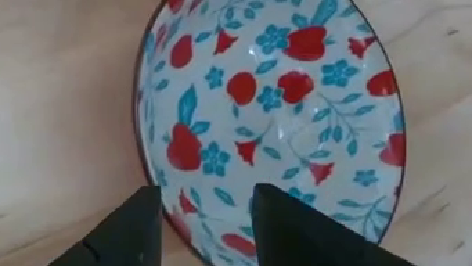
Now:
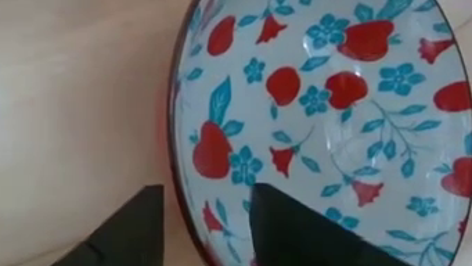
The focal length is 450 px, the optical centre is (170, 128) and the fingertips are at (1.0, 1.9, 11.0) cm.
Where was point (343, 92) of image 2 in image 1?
[293, 88]
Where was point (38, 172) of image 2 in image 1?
[38, 168]
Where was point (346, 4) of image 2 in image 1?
[284, 15]
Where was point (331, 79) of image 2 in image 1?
[282, 79]
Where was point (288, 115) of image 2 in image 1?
[248, 113]
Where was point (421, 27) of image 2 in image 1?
[348, 28]
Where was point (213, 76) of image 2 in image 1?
[179, 85]
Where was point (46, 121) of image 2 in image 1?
[42, 127]
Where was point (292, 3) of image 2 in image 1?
[239, 18]
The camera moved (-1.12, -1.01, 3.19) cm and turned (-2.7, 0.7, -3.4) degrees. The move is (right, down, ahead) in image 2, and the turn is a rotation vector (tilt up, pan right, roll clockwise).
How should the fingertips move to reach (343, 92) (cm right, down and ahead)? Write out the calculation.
Same point in image 1: (293, 88)
Lens distortion: small
Without the rotation = (293, 88) rotated by (2.7, -0.7, 3.4) degrees = (290, 74)
Parallax in x = 290 − 343 = -53 px
Pixels from centre = 290 − 170 = 120 px
Depth = (focal length × move right − pixels from centre × move ahead) ÷ parallax = (450 × (-1.12) − 120 × 3.19) ÷ (-53) = (-504 − 382.8) ÷ (-53) = -886.8 ÷ (-53) = 16.7 cm
Right of the camera = (x − centre x) × depth ÷ focal length = (343 − 170) × 16.7 ÷ 450 = 6.4 cm
Down from the camera = (y − centre y) × depth ÷ focal length = (92 − 128) × 16.7 ÷ 450 = -1.3 cm
From the fingertips = (right, down, depth) − fingertips = (6.4, -1.3, 16.7) − (1.0, 1.9, 11.0) = (5.4, -3.2, 5.7) cm
Would closing now pinch that exact spot? no
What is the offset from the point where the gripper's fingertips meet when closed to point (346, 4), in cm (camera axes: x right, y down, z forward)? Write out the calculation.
Same point in image 1: (284, 15)
Lens distortion: small
Without the rotation = (284, 15) rotated by (2.7, -0.7, 3.4) degrees = (287, -1)
Parallax in x = 287 − 346 = -59 px
Pixels from centre = 287 − 170 = 117 px
Depth = (focal length × move right − pixels from centre × move ahead) ÷ parallax = (450 × (-1.12) − 117 × 3.19) ÷ (-59) = (-504 − 373.23) ÷ (-59) = -877.23 ÷ (-59) = 14.9 cm
Right of the camera = (x − centre x) × depth ÷ focal length = (346 − 170) × 14.9 ÷ 450 = 5.8 cm
Down from the camera = (y − centre y) × depth ÷ focal length = (4 − 128) × 14.9 ÷ 450 = -4.1 cm
From the fingertips = (right, down, depth) − fingertips = (5.8, -4.1, 14.9) − (1.0, 1.9, 11.0) = (4.8, -6.0, 3.9) cm
Would closing now pinch that exact spot? no
